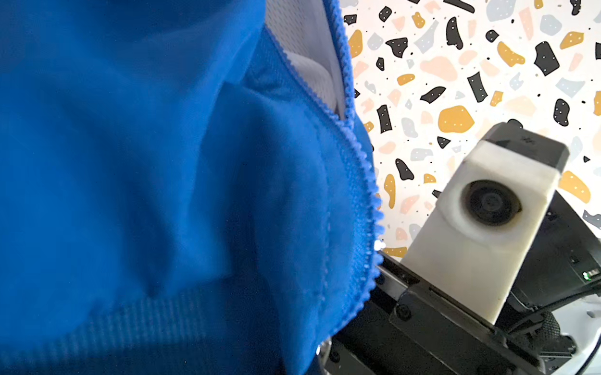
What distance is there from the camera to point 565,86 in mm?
639

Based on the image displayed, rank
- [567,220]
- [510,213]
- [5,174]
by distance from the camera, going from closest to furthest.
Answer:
1. [5,174]
2. [510,213]
3. [567,220]

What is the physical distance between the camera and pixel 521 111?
0.655 metres

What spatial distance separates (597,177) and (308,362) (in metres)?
0.804

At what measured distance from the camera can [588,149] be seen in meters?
0.637

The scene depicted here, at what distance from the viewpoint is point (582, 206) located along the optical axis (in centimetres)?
64.4

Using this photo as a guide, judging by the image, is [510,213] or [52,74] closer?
[52,74]

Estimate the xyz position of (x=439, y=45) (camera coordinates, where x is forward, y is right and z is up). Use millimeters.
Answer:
(674, 286, 273)

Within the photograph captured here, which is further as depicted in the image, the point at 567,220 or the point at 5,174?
the point at 567,220

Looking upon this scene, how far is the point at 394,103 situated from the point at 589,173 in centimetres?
39.5

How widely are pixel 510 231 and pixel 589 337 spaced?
0.202m

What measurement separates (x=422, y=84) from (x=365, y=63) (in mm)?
127

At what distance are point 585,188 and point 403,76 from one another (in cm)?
40.9

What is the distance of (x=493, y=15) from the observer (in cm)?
65.4

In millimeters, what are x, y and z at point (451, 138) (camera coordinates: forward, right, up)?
(681, 316, 95)

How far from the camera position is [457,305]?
0.151 meters

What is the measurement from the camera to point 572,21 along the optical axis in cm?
63.1

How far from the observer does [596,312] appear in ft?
0.843

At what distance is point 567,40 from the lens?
63.4 centimetres

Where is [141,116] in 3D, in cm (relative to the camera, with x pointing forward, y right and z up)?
(6.0, -3.0, 1.2)

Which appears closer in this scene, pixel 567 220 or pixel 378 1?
pixel 567 220

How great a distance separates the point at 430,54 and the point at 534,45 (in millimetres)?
193

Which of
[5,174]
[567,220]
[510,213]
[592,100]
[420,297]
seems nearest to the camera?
[5,174]
